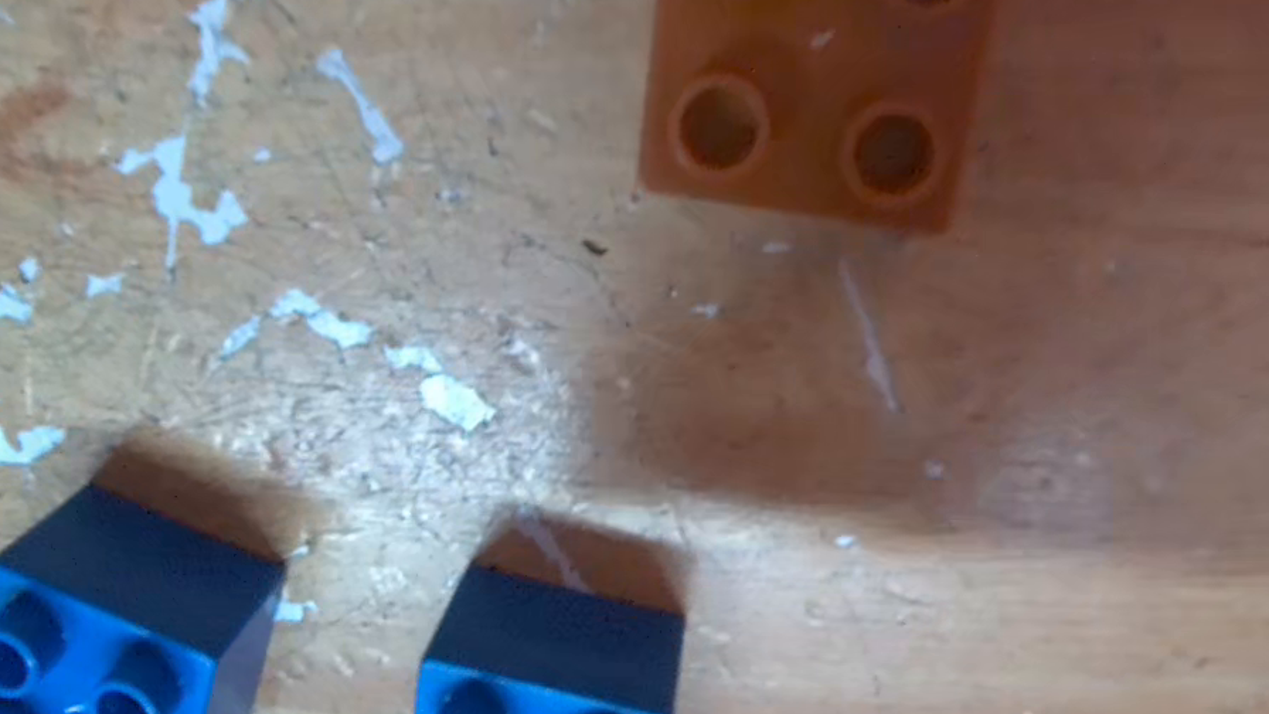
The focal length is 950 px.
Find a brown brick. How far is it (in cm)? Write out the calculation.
Location: (823, 27)
Opposite edges: (657, 5), (984, 54)
Size in pixels = sqrt((984 - 657)^2 + (54 - 5)^2) = 331 px
True size ≈ 3.0 cm
Depth = focal length * true size / size in pixels = 950 * 3.0 / 331 = 8.6 cm
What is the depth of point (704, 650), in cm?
13.4
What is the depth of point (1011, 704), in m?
0.13
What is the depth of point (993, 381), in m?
0.12
